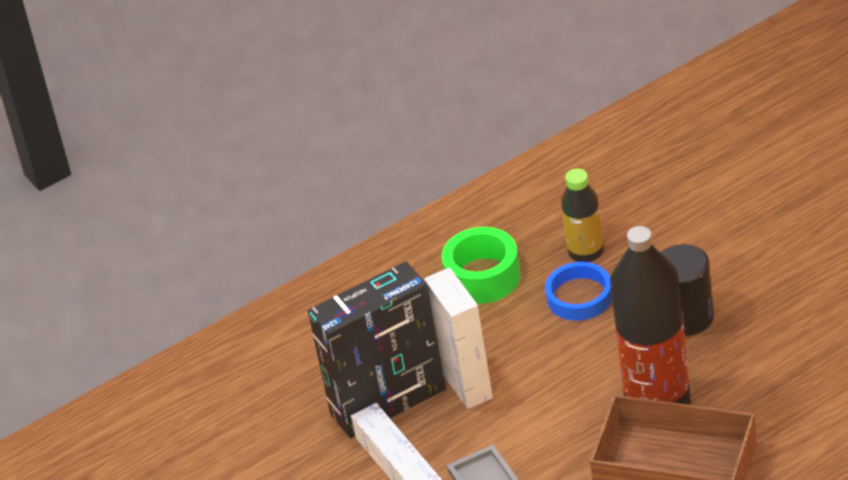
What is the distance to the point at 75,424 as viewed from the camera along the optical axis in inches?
164.93

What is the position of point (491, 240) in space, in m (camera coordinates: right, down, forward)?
(0.095, 0.001, 4.294)

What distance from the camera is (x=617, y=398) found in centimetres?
402.1

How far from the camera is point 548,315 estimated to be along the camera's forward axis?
422.4cm

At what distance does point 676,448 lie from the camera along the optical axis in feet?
13.152

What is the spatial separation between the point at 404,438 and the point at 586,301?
1.216 feet

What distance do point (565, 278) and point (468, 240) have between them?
14.8 cm

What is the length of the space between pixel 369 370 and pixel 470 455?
0.572 ft

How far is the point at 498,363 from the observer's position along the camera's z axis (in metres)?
4.169

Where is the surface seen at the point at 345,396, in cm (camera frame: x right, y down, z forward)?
(-10.4, 20.7, 404.9)

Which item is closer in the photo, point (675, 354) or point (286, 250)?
point (675, 354)

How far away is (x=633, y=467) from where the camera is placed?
392.5 cm

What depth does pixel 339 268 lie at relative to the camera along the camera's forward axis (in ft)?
14.265

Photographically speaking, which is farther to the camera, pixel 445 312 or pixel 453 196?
pixel 453 196

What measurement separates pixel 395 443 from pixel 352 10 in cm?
202.4

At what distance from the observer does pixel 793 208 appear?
4.317m
